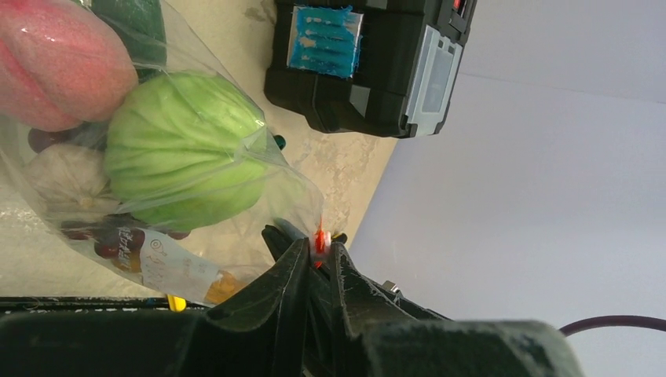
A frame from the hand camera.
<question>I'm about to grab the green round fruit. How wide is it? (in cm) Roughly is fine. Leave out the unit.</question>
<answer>8</answer>
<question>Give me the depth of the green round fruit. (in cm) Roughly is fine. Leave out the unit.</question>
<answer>18</answer>
